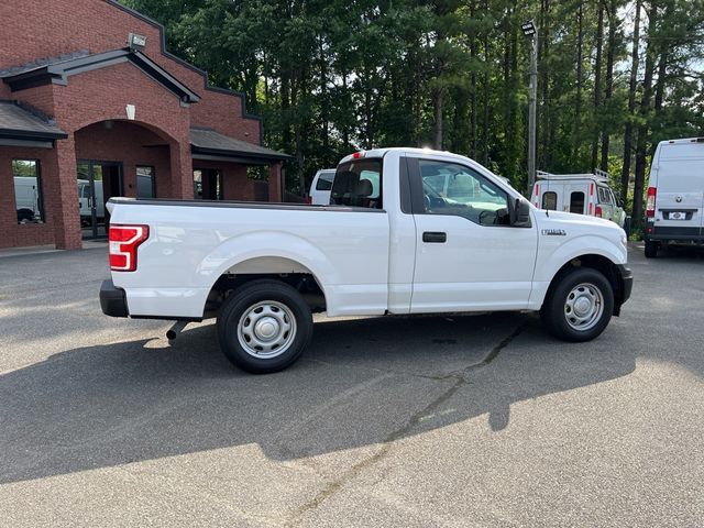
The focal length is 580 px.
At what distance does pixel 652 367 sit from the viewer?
5.34 m

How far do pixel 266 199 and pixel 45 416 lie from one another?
2069cm

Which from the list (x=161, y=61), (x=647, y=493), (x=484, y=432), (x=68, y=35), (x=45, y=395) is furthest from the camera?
(x=161, y=61)

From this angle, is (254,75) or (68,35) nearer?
(68,35)

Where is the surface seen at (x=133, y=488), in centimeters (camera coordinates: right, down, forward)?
(-122, 125, 321)

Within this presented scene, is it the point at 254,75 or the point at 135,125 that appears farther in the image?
the point at 254,75

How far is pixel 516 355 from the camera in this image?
5.68m

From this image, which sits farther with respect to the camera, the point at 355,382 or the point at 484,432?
the point at 355,382

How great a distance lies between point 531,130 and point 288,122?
447 inches

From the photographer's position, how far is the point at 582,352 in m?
5.82

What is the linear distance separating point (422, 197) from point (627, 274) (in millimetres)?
2588

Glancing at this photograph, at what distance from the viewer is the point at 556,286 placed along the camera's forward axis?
6055mm

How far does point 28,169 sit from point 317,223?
49.2ft

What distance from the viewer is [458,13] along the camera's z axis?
80.4ft

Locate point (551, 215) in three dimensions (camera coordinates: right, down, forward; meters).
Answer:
(2.10, -0.51, 6.04)

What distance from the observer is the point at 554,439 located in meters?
3.83

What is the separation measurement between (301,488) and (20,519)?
56.2 inches

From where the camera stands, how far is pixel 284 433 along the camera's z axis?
3900 mm

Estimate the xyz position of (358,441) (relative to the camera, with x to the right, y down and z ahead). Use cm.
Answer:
(4, 117, 379)

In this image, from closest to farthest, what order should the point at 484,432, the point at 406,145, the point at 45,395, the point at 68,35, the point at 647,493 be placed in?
1. the point at 647,493
2. the point at 484,432
3. the point at 45,395
4. the point at 68,35
5. the point at 406,145

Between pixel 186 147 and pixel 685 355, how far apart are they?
52.0 feet

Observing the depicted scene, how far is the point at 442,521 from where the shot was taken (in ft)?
9.53

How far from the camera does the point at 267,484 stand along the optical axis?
3.26m
